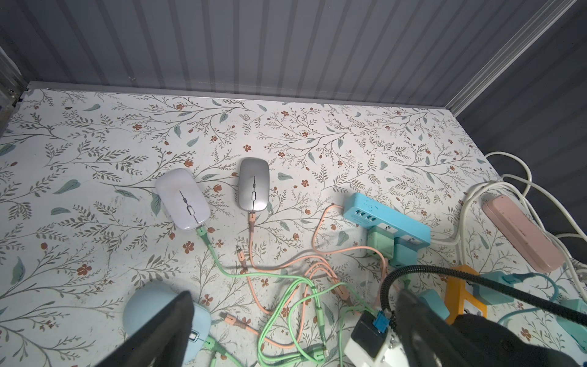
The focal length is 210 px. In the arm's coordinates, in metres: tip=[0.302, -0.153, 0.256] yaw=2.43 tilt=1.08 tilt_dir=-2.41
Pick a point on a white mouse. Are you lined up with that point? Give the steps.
White mouse: at (182, 198)
Where the gripper would land if it went straight down: (254, 322)
Error right in the picture ≈ -0.132 m
Error up in the picture ≈ 0.156 m
Picture right, in the arm's axes = (cos(yaw), sin(yaw)) = (cos(2.43), sin(2.43)) = (-0.757, 0.653)
Picture up, in the arm's axes = (-sin(yaw), cos(yaw)) = (-0.653, -0.757)
Move = error right × picture right + error up × picture up = -0.132 × (-0.757, 0.653) + 0.156 × (-0.653, -0.757) = (-0.002, -0.204) m
New position = tip + move = (0.302, -0.153) + (-0.002, -0.204) = (0.300, -0.357) m
Distance to move = √((-0.002)² + (-0.204)²) = 0.204 m
Lined up (within 0.02 m)? 0.204 ≥ 0.02, so no
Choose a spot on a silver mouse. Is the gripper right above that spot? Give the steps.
Silver mouse: at (253, 184)
Where the gripper would land if it went straight down: (254, 322)
Error right in the picture ≈ -0.023 m
Error up in the picture ≈ 0.197 m
Picture right, in the arm's axes = (cos(yaw), sin(yaw)) = (cos(2.43), sin(2.43)) = (-0.757, 0.653)
Picture up, in the arm's axes = (-sin(yaw), cos(yaw)) = (-0.653, -0.757)
Move = error right × picture right + error up × picture up = -0.023 × (-0.757, 0.653) + 0.197 × (-0.653, -0.757) = (-0.111, -0.164) m
New position = tip + move = (0.302, -0.153) + (-0.111, -0.164) = (0.191, -0.317) m
Distance to move = √((-0.111)² + (-0.164)²) = 0.198 m
Lined up (within 0.02 m)? 0.198 ≥ 0.02, so no
